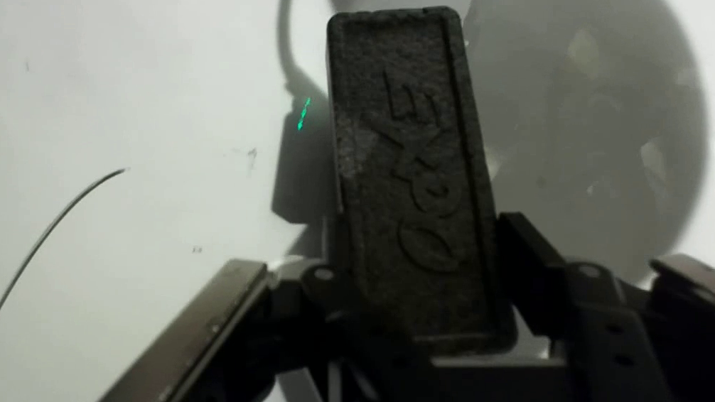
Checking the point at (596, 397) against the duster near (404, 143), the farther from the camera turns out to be the duster near (404, 143).
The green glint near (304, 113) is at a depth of 235 millimeters.
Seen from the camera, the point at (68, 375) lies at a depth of 185 millimeters.
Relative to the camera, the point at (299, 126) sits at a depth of 232 millimeters.
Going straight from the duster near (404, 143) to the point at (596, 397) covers 100 millimeters.
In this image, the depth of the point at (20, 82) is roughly 243 millimeters.
